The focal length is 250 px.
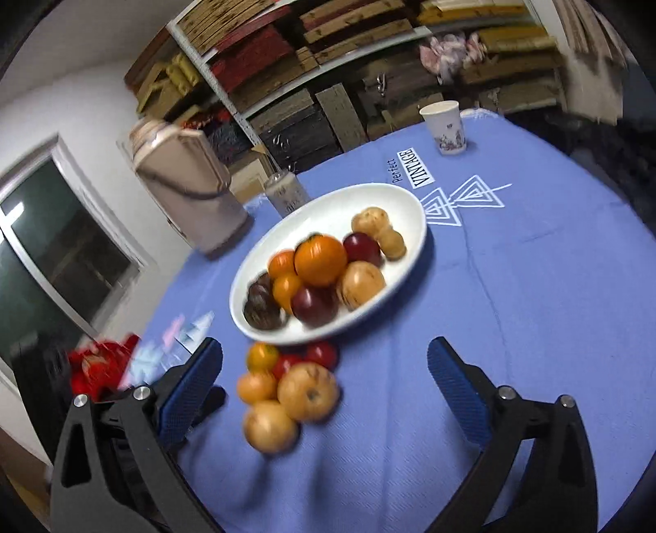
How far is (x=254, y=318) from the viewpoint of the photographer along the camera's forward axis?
0.247 m

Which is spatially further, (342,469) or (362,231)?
(362,231)

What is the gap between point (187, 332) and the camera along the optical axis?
0.387 m

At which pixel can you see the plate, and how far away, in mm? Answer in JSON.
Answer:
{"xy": [393, 197], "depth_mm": 301}

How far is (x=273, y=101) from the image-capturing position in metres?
1.156

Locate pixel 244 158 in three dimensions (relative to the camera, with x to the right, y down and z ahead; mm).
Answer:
(-468, -659, 1328)

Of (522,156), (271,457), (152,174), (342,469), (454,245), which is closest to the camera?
(342,469)

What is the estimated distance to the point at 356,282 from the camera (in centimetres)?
20.6

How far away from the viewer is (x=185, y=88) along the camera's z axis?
1.116 metres

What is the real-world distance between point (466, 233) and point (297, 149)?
1333mm

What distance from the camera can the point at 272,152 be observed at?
4.500ft

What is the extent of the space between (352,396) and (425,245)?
0.552 ft

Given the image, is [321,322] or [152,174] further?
[152,174]

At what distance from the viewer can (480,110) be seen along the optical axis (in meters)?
0.413

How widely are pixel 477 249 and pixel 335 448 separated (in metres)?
0.216

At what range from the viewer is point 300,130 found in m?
1.259

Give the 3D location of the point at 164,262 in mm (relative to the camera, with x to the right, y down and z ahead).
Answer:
(-1001, -46, 1351)

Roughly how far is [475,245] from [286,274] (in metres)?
0.198
